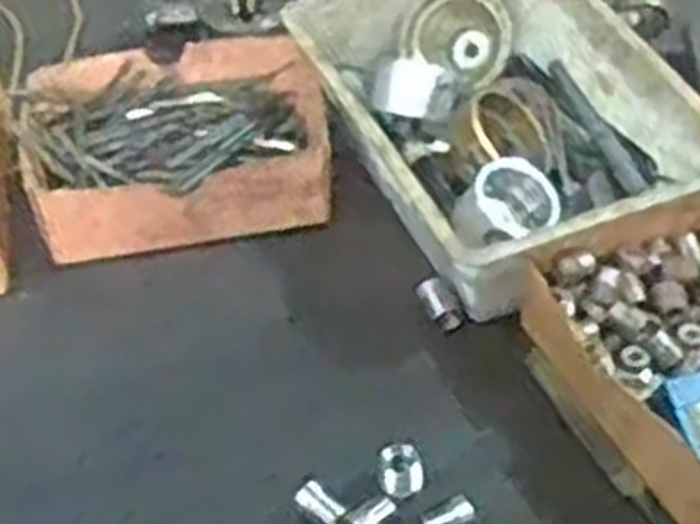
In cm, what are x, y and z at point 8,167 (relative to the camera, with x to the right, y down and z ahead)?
(-19.6, -5.4, 70.5)

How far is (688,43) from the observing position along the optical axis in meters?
0.801

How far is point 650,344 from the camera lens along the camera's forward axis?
609 millimetres

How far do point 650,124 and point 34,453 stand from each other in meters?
0.382

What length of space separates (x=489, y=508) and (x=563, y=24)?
1.083 ft

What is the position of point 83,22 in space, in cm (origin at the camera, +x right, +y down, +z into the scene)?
(-18.5, -16.5, 86.2)

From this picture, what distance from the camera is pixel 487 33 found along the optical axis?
763mm

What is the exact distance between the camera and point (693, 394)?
0.561 meters

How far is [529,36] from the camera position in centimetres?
78.8

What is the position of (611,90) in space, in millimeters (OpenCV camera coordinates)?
(153, -100, 723)

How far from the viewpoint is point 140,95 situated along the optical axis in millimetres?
741

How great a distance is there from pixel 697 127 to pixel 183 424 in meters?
0.317

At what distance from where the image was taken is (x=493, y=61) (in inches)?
29.78

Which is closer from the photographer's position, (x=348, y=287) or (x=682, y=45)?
(x=348, y=287)

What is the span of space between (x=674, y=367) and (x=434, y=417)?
12.3cm

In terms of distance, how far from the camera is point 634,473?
573 millimetres

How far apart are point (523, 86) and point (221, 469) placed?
1.024 ft

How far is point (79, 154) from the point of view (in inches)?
27.74

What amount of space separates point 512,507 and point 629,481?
0.059 metres
